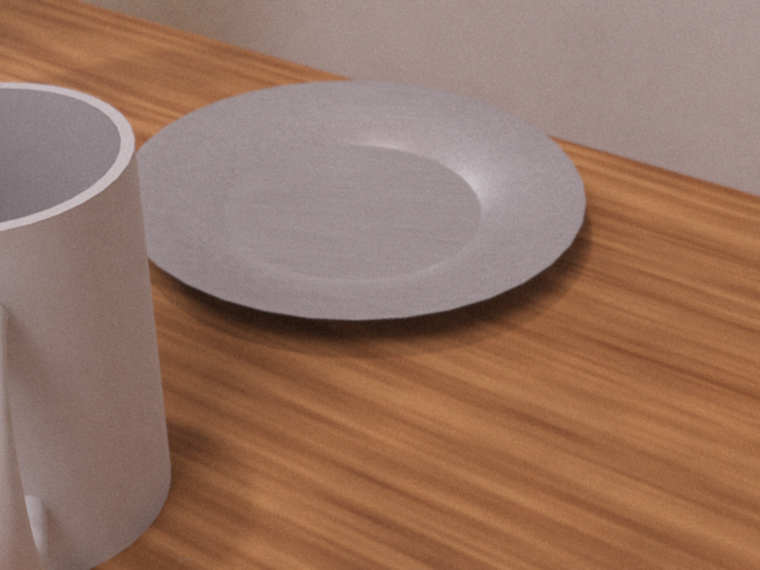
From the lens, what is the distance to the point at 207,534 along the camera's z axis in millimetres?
316

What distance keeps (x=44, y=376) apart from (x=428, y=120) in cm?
25.3

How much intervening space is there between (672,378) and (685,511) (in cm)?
5.7

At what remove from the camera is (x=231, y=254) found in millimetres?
408

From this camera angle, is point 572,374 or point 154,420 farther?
point 572,374

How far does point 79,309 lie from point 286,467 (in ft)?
0.31

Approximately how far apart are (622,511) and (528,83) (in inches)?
12.97

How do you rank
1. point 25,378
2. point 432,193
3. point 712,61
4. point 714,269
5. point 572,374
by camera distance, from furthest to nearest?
1. point 712,61
2. point 432,193
3. point 714,269
4. point 572,374
5. point 25,378

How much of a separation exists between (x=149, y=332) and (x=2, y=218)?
5.6cm

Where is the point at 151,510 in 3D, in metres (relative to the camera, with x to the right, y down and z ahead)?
(-0.060, 0.059, 0.317)

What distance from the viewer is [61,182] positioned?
12.24 inches

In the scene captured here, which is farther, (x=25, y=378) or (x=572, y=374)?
(x=572, y=374)

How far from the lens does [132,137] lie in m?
0.28

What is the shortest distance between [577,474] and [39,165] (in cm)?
16.7

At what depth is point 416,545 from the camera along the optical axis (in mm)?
314

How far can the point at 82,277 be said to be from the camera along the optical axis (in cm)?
26.2

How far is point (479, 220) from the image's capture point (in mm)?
438

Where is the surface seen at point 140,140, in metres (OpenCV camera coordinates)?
(-0.097, -0.059, 0.491)

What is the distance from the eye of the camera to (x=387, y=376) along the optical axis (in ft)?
1.22

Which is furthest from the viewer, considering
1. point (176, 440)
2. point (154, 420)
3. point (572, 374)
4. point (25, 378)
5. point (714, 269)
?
point (714, 269)

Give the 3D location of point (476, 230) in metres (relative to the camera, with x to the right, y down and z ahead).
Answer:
(0.034, -0.019, 0.432)

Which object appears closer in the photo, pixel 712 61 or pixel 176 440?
pixel 176 440

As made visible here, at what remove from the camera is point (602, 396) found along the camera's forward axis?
365mm
